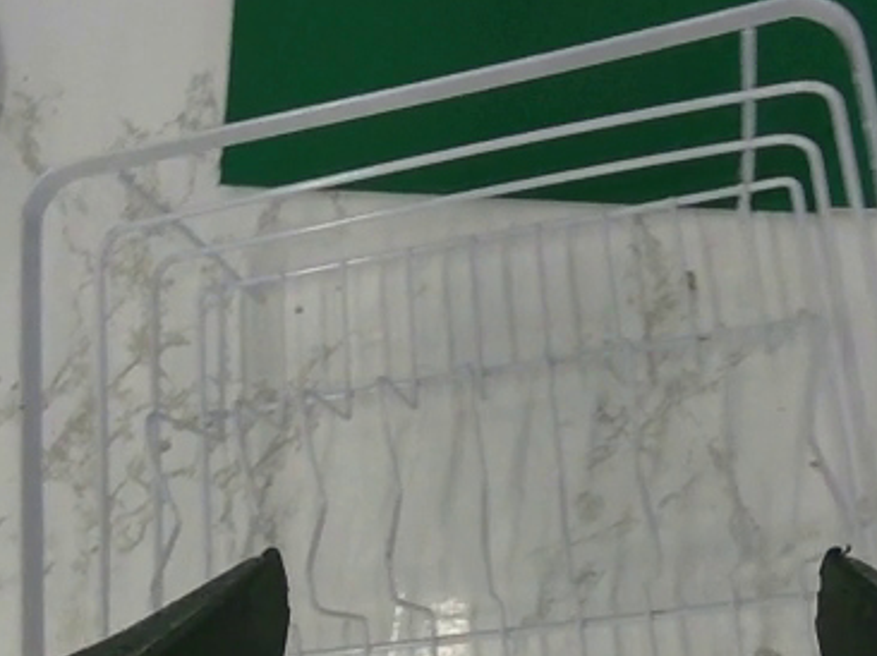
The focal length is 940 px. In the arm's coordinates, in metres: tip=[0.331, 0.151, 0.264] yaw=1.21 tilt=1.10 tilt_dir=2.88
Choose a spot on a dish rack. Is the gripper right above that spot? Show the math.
Dish rack: pixel (552, 448)
Going straight down, the gripper lands at: (675, 633)
Offset right in the image ≈ -0.051 m
Offset up in the image ≈ 0.080 m
Image right, in the arm's axes = (cos(yaw), sin(yaw)) = (cos(1.21), sin(1.21)) = (0.353, 0.936)
Image up, in the arm's axes = (-sin(yaw), cos(yaw)) = (-0.936, 0.353)
Move = offset right × image right + offset up × image up = -0.051 × (0.353, 0.936) + 0.080 × (-0.936, 0.353) = (-0.093, -0.019) m
New position = tip + move = (0.331, 0.151) + (-0.093, -0.019) = (0.238, 0.132) m
Distance to move = √((-0.093)² + (-0.019)²) = 0.095 m
Lined up (within 0.02 m)? 0.095 ≥ 0.02, so no
